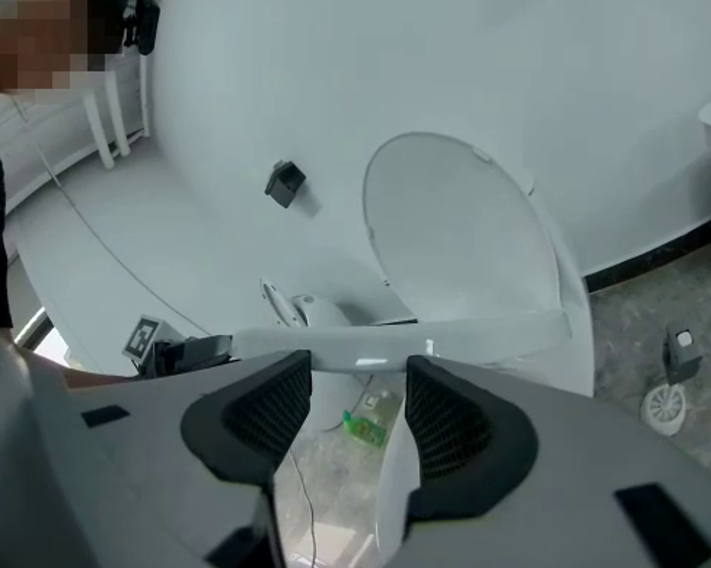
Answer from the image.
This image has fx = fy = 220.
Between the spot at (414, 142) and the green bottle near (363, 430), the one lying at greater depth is the green bottle near (363, 430).
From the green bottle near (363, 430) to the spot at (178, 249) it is 1.77 m.
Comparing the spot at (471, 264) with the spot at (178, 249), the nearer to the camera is the spot at (471, 264).
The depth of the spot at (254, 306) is 1.73 m.
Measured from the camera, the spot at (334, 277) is 1.31 m away.
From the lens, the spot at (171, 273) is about 1.41 m away.
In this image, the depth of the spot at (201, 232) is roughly 1.58 m.
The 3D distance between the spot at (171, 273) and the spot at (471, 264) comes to 1.93 m.
